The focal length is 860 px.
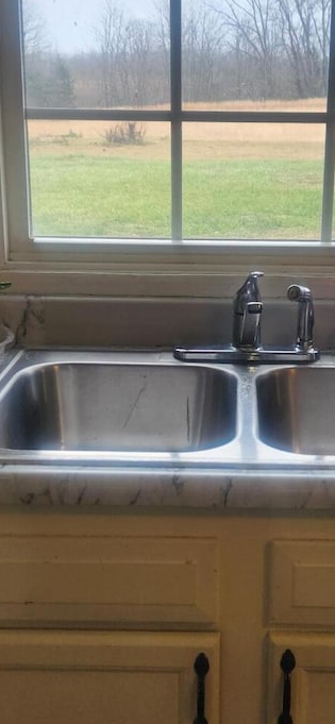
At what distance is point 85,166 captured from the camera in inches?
69.8

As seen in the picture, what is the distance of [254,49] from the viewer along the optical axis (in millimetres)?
1672

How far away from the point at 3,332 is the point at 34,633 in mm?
668

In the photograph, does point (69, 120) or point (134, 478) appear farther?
point (69, 120)

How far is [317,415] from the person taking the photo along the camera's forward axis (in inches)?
64.0

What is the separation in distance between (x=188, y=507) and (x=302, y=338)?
0.58 meters

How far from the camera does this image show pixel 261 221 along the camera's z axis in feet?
5.81

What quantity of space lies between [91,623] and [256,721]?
28cm

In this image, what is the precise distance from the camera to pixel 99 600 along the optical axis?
1216mm

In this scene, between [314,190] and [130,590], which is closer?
[130,590]

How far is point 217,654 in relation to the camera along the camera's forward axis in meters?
1.22

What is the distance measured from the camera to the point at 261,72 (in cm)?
168

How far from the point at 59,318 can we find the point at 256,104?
586mm

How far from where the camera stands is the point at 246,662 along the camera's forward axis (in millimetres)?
1229

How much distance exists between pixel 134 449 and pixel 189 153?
0.61 metres

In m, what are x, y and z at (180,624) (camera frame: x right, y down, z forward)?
(0.02, 0.36, 1.22)

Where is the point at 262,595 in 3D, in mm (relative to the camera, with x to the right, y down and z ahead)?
(132, 323, 1202)

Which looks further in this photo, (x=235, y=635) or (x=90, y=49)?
(x=90, y=49)

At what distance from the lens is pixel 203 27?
167 cm

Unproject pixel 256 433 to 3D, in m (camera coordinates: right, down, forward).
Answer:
(0.14, 0.11, 1.33)

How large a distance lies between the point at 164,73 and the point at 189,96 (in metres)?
0.07
